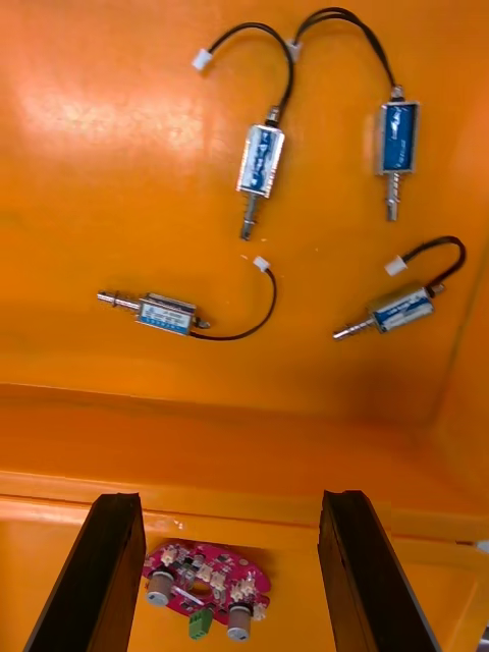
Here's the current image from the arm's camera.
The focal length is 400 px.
As far as I can tell, the surface at (x=170, y=495) is 18.8 centimeters from the camera.
A straight line from the surface at (x=437, y=381) to the surface at (x=213, y=540) would be 15.5 centimeters long.
The range from the camera to the surface at (x=171, y=318) is 21.2 centimeters.
Looking through the camera, the surface at (x=437, y=381) is about 23.7 centimeters away.
The nearer to the camera, of the surface at (x=197, y=602) and the surface at (x=128, y=87), is the surface at (x=128, y=87).
